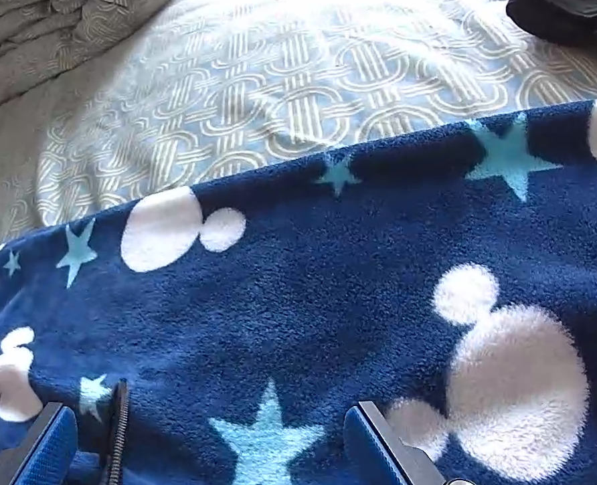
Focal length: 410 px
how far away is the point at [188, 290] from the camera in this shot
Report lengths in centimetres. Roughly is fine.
about 22 centimetres
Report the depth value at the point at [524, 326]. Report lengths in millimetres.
about 143 millimetres
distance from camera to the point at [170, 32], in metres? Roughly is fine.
about 0.56 metres
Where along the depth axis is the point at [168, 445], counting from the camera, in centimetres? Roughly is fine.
about 16 centimetres
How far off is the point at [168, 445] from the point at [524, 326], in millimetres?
about 163 millimetres
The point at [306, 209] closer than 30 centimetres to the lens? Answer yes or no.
yes
